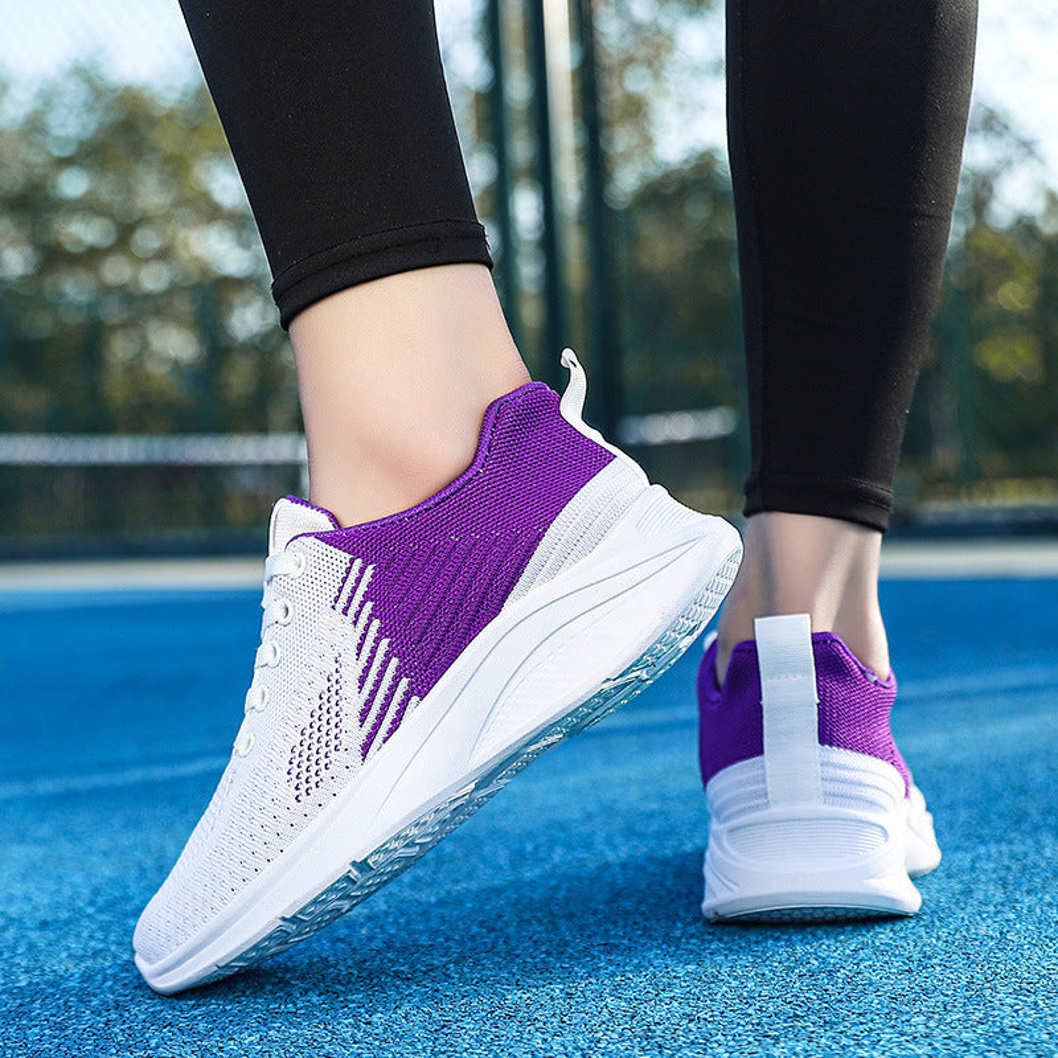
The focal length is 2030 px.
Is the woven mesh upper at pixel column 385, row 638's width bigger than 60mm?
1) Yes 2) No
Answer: 1) Yes
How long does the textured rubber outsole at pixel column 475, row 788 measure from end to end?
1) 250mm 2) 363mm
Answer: 1) 250mm
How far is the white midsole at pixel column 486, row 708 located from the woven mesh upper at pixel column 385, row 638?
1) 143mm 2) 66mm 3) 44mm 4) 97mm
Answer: 3) 44mm
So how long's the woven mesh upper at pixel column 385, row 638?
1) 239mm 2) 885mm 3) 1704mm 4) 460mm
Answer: 1) 239mm
